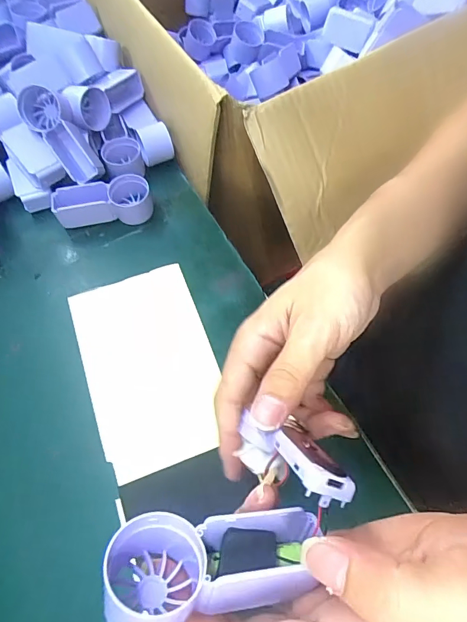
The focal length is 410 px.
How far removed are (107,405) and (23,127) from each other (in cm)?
27.1

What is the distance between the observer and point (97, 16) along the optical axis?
50.2 cm

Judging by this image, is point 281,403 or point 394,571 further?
point 281,403

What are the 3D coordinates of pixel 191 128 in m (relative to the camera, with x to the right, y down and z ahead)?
(-0.042, -0.179, 0.402)

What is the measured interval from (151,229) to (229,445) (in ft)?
0.821

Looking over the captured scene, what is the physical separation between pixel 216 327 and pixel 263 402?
0.501ft

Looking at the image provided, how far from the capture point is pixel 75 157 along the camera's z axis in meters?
0.413

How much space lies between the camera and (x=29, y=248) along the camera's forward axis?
1.340 feet

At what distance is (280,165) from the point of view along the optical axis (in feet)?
1.149

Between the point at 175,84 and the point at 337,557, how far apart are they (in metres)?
0.397

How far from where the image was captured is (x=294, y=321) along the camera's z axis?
0.233 meters

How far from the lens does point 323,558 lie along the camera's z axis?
157 millimetres

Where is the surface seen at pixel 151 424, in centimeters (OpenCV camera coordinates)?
(-6.6, 9.2, 33.0)

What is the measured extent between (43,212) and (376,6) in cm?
47.1

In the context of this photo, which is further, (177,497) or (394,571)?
(177,497)

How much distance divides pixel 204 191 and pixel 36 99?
180 mm

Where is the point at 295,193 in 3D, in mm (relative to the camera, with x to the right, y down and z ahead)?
(55, -104, 364)

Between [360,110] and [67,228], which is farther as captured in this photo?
[67,228]

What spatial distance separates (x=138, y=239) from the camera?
412 mm

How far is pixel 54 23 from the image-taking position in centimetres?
47.5

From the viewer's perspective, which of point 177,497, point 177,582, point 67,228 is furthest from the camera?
point 67,228

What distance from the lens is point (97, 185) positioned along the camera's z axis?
399mm

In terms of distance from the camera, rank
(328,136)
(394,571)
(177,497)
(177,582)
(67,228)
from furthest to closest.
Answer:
(67,228) > (328,136) > (177,497) > (177,582) > (394,571)
